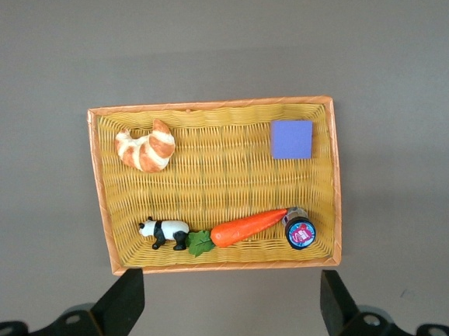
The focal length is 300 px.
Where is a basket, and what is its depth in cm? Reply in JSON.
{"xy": [223, 176], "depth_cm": 55.0}
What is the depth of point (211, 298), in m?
0.589
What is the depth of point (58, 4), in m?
0.516
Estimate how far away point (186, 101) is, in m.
0.537
